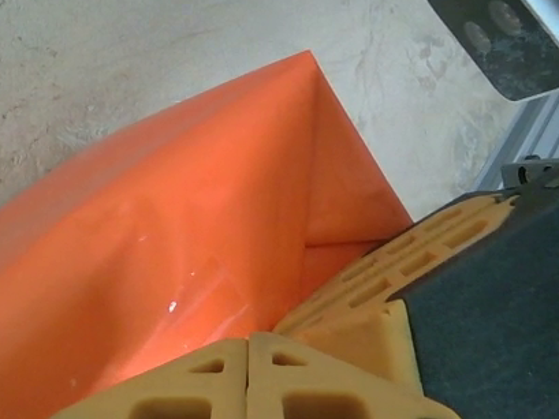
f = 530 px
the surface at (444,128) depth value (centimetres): 45.7
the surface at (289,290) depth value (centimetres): 13.6
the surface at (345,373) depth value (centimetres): 7.8
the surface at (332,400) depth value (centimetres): 7.4
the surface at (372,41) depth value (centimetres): 40.1
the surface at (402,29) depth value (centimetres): 42.6
